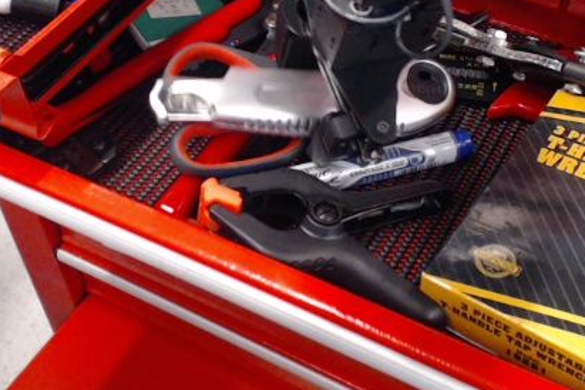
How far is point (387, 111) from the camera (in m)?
0.358
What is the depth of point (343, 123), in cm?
37.2
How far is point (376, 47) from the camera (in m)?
0.352
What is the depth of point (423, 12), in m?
0.339
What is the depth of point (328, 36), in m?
0.353
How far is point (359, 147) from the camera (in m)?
0.368
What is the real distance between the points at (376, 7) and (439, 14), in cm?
3.6
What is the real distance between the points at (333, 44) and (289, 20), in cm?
4.9
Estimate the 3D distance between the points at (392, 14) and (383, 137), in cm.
5.4
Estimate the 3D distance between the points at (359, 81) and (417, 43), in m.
0.029
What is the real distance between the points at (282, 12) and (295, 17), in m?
0.007
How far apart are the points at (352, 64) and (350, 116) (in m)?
0.027
